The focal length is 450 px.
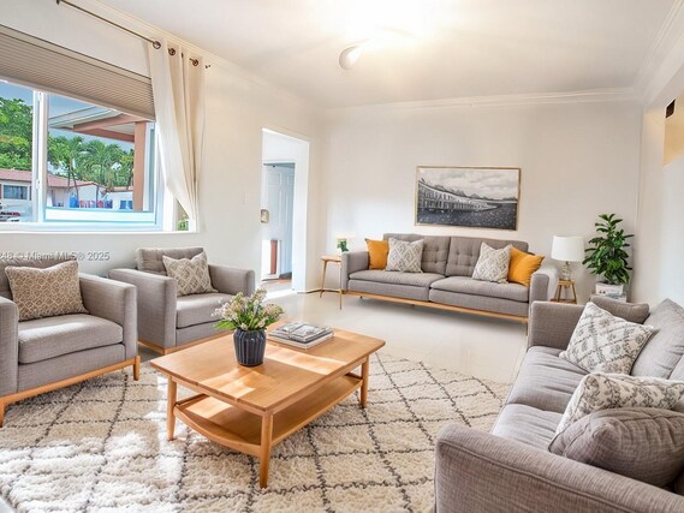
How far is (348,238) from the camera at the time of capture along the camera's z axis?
6316 mm

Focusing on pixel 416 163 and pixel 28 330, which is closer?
pixel 28 330

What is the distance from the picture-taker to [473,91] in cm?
517

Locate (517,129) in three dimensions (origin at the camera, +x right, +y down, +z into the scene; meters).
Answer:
(2.09, -1.52, 5.31)

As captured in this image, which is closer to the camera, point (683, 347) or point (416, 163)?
point (683, 347)

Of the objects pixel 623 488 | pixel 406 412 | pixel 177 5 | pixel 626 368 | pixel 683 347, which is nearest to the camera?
pixel 623 488

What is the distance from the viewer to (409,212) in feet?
19.5

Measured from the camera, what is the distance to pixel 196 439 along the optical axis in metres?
2.14

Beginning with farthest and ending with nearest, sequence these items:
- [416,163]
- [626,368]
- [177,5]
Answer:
1. [416,163]
2. [177,5]
3. [626,368]

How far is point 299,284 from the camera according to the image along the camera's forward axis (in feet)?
20.8

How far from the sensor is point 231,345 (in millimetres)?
2465

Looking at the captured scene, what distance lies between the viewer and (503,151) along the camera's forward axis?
5392 mm

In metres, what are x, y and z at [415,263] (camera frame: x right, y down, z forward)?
(0.89, 0.09, 5.38)

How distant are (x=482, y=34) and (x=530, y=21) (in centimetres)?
38

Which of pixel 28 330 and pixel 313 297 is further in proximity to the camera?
pixel 313 297

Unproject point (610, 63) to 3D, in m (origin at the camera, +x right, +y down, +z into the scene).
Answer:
(2.45, -1.77, 4.07)

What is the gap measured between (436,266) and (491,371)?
2.34 meters

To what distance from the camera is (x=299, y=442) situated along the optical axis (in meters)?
2.16

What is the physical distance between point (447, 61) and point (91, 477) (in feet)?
13.6

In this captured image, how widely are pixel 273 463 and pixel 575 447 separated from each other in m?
1.31

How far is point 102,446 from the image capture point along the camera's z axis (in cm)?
206

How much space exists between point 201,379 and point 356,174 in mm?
4691

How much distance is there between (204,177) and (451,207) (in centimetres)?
303
